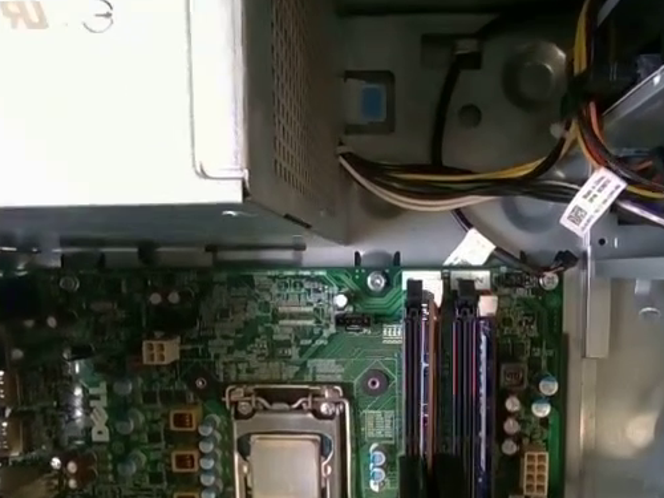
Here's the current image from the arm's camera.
Question: In the image, should the white label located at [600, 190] move up or down to reach the green motherboard located at [134, 381]?
Answer: down

Question: If the robot picked up the green motherboard located at [134, 381], which horizontal direction would it need to carry it to reach the white label?
Answer: right

